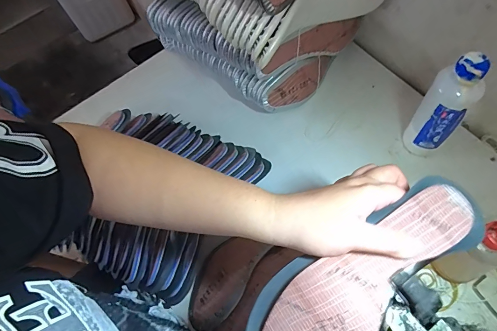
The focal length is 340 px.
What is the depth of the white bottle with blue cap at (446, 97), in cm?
45.4
